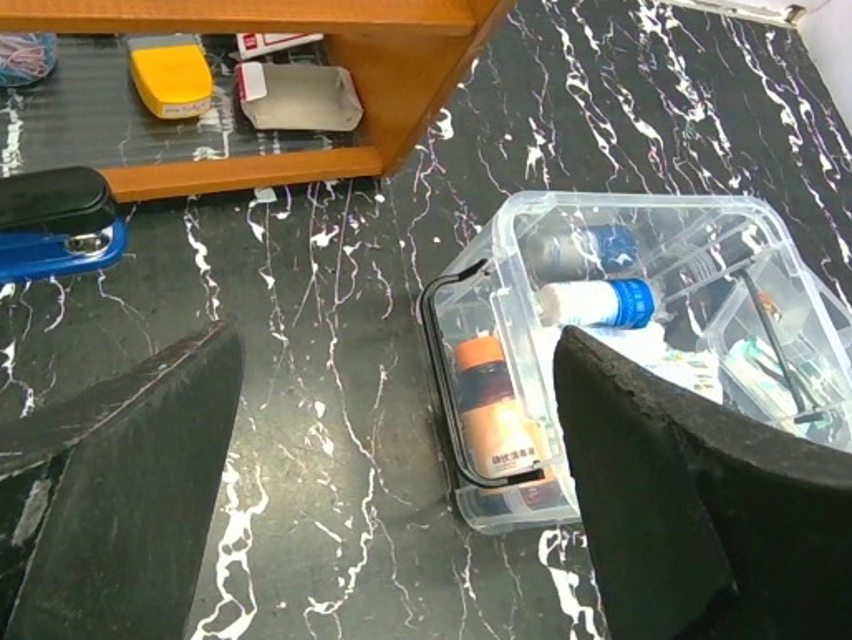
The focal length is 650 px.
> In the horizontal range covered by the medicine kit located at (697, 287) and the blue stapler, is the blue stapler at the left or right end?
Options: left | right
left
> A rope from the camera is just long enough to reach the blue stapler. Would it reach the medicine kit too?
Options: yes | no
no
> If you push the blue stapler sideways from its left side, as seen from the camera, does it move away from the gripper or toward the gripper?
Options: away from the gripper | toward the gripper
toward the gripper
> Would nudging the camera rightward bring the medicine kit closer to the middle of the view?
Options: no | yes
yes
